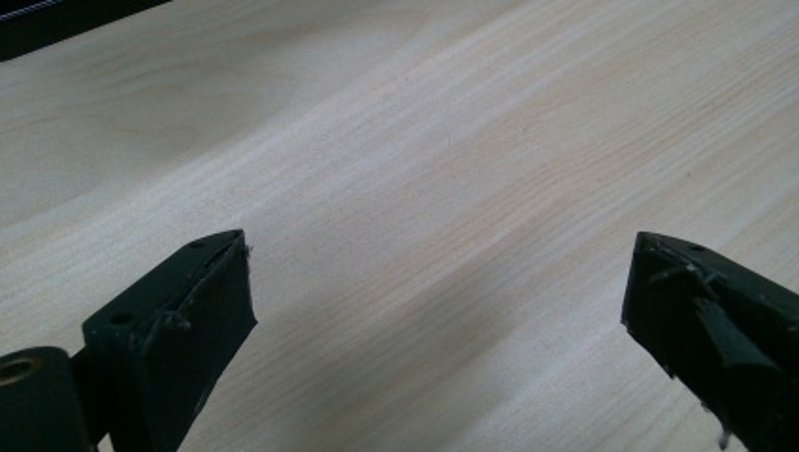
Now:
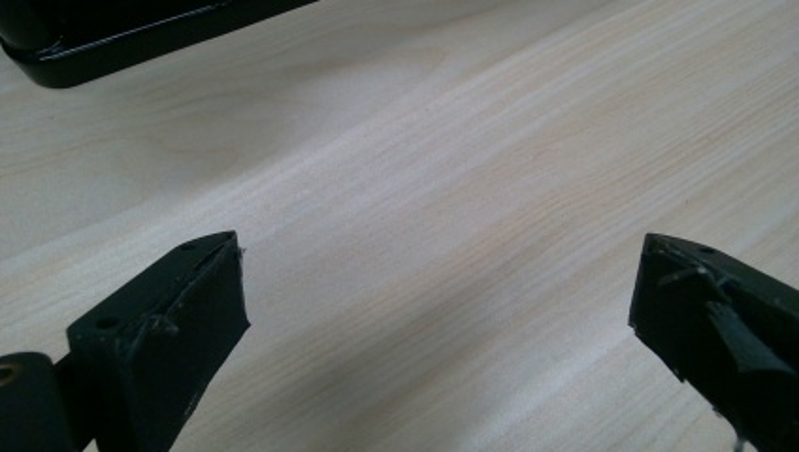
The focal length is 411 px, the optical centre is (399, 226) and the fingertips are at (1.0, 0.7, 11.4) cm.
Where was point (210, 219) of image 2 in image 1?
[168, 205]
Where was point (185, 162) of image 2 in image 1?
[139, 143]
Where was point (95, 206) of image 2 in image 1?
[39, 194]
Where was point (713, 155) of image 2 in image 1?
[717, 122]
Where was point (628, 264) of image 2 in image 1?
[624, 243]
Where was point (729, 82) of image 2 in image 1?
[736, 41]
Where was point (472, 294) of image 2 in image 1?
[457, 280]
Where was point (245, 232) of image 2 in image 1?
[208, 219]
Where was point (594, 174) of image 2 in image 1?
[589, 146]
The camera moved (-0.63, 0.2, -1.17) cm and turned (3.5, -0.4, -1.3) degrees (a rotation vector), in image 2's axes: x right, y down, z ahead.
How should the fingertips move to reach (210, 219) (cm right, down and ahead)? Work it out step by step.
Same point in image 1: (168, 205)
Lens distortion: small
Without the rotation = (168, 205) rotated by (-3.5, 0.4, 1.3) degrees = (172, 225)
Parallax in x = 172 - 210 = -38 px
Pixels from centre = 172 - 399 = -227 px
Depth = (focal length * move right - pixels from centre * move ahead) / parallax = (411 * (-0.63) - (-227) * (-1.17)) / (-38) = (-258.93 - 265.59) / (-38) = -524.52 / (-38) = 13.8 cm
Right of the camera = (x - centre x) * depth / focal length = (210 - 399) * 13.8 / 411 = -6.3 cm
Down from the camera = (y - centre y) * depth / focal length = (219 - 226) * 13.8 / 411 = -0.2 cm
From the fingertips = (right, down, depth) - fingertips = (-6.3, -0.2, 13.8) - (1.0, 0.7, 11.4) = (-7.3, -0.9, 2.4) cm
Between the fingers? no
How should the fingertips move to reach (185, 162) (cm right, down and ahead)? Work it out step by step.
Same point in image 1: (139, 143)
Lens distortion: small
Without the rotation = (139, 143) rotated by (-3.5, 0.4, 1.3) degrees = (147, 163)
Parallax in x = 147 - 185 = -38 px
Pixels from centre = 147 - 399 = -252 px
Depth = (focal length * move right - pixels from centre * move ahead) / parallax = (411 * (-0.63) - (-252) * (-1.17)) / (-38) = (-258.93 - 294.84) / (-38) = -553.77 / (-38) = 14.6 cm
Right of the camera = (x - centre x) * depth / focal length = (185 - 399) * 14.6 / 411 = -7.6 cm
Down from the camera = (y - centre y) * depth / focal length = (162 - 226) * 14.6 / 411 = -2.3 cm
From the fingertips = (right, down, depth) - fingertips = (-7.6, -2.3, 14.6) - (1.0, 0.7, 11.4) = (-8.6, -3.0, 3.2) cm
Between the fingers? no
